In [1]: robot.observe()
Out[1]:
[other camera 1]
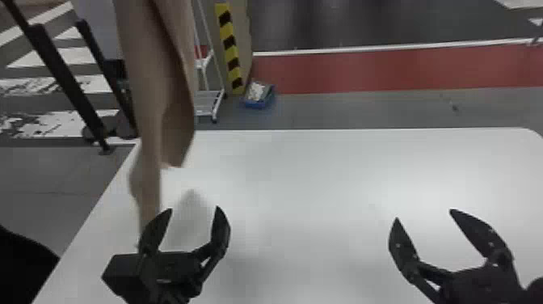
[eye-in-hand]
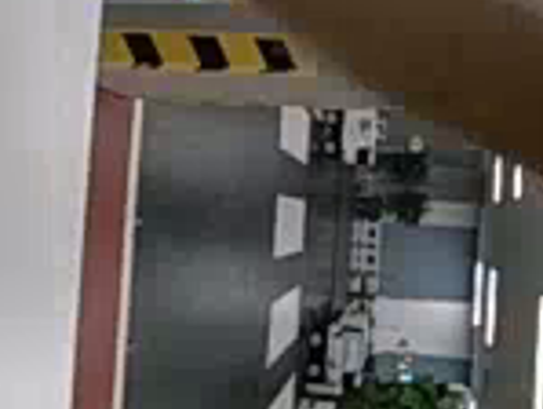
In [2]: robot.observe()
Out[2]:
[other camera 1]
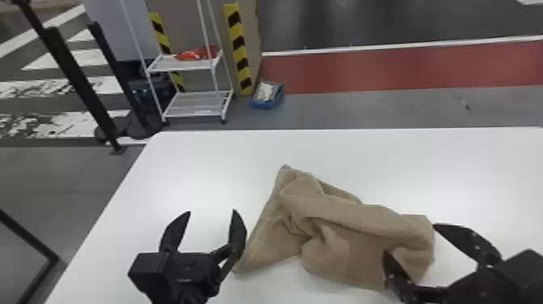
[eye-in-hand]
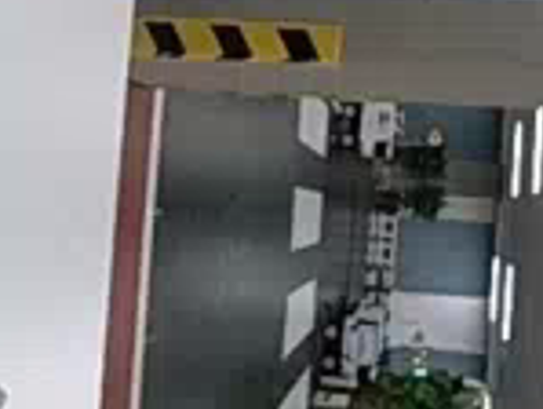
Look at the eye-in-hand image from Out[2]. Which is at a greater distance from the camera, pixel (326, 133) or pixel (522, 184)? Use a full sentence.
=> For pixel (326, 133) versus pixel (522, 184), the deeper object is pixel (522, 184).
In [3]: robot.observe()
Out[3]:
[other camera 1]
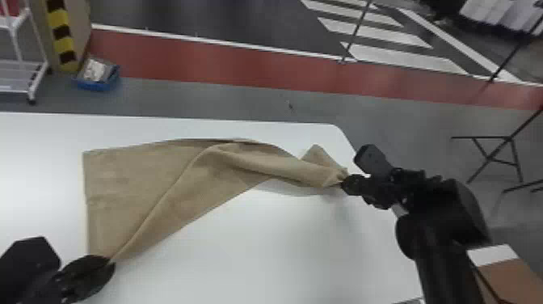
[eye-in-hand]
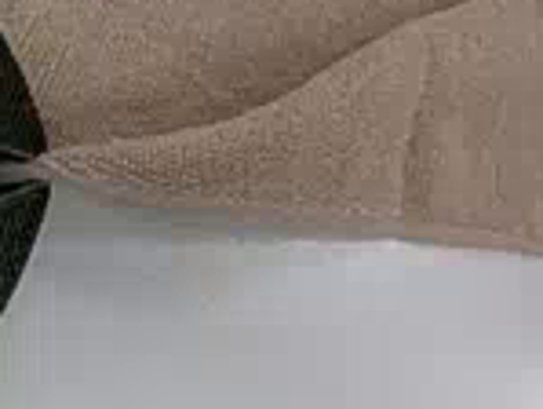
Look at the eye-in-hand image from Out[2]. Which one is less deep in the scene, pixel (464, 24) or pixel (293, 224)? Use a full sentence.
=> Of pixel (293, 224) and pixel (464, 24), the one nearer the lens is pixel (464, 24).
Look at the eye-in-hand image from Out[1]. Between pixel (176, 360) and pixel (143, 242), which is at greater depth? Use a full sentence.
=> Out of pixel (176, 360) and pixel (143, 242), the one further from the camera is pixel (176, 360).
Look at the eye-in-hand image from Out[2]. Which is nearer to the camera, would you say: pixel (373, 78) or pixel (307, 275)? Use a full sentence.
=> From the camera's viewpoint, the closer of pixel (373, 78) and pixel (307, 275) is pixel (373, 78).
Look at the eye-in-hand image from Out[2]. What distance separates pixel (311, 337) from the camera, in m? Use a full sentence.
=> Seen from the camera, pixel (311, 337) lies at a depth of 8.65 metres.
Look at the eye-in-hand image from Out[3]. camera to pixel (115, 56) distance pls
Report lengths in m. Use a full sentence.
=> The depth at pixel (115, 56) is 0.23 metres.
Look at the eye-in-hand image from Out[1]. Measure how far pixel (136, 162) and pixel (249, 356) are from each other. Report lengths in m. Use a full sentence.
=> Pixel (249, 356) lies at a distance from pixel (136, 162) of about 2.96 metres.
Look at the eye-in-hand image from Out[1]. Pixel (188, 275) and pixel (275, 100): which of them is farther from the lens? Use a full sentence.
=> Between pixel (188, 275) and pixel (275, 100), the object deeper in the scene is pixel (188, 275).
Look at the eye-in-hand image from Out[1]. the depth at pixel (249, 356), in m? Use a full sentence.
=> Along the camera's viewing axis, pixel (249, 356) is 5.84 metres out.
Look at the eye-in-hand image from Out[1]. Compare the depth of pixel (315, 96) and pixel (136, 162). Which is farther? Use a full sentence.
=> For pixel (315, 96) versus pixel (136, 162), the deeper object is pixel (136, 162).
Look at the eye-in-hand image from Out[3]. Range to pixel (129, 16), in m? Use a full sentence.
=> The z-distance from the camera to pixel (129, 16) is 0.24 metres.
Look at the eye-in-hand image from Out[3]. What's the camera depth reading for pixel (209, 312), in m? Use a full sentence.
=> Measured from the camera, pixel (209, 312) is 0.24 metres away.
